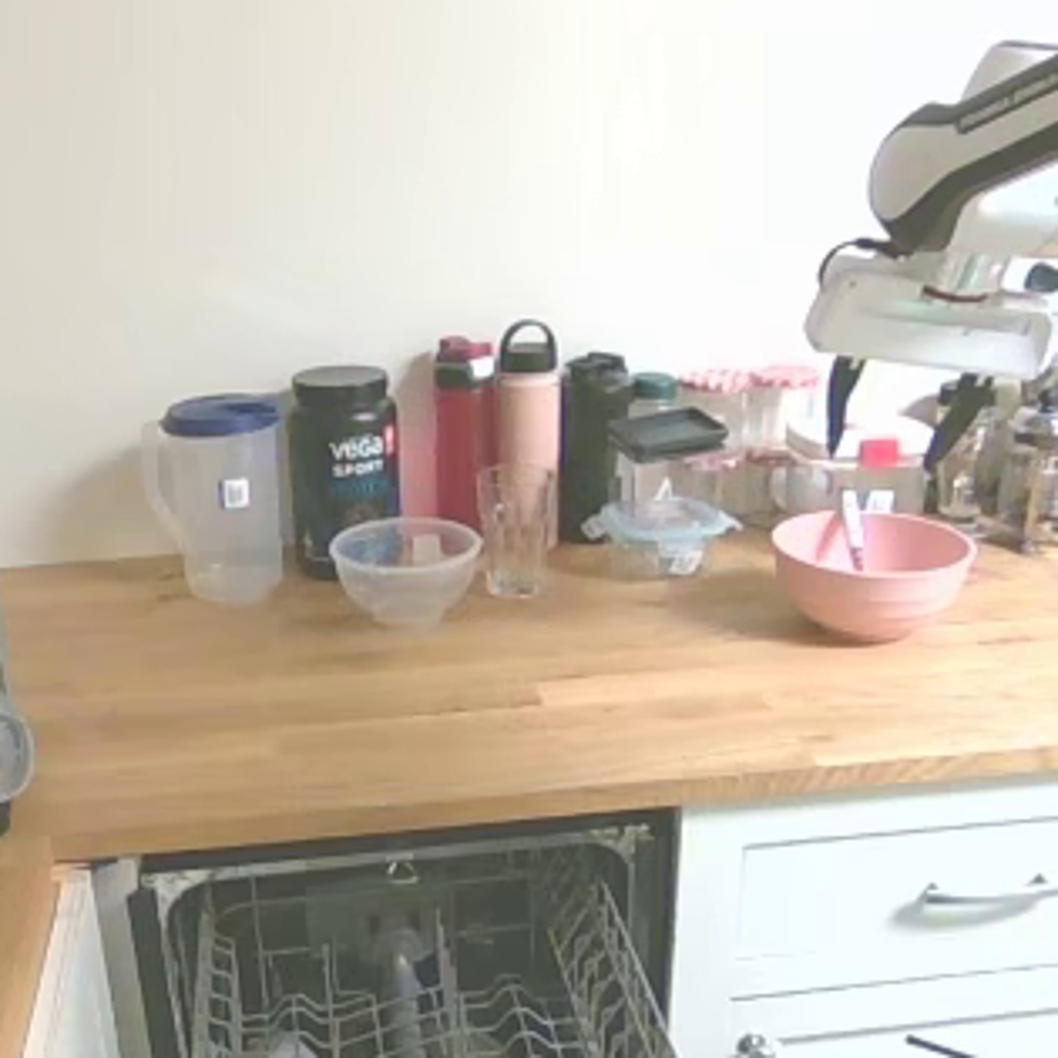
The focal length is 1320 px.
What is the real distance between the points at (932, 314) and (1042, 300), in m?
0.080
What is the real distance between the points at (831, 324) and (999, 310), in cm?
12.9
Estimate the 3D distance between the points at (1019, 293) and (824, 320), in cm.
14.5
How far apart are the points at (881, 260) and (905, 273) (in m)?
0.021
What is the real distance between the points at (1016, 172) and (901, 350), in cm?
27.1
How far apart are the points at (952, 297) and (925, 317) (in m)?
0.029
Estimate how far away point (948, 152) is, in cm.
86.0
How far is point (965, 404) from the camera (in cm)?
111.0
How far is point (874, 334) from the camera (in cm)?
107.2
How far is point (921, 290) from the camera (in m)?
1.047
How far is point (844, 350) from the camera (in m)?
1.083
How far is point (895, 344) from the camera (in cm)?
107.6
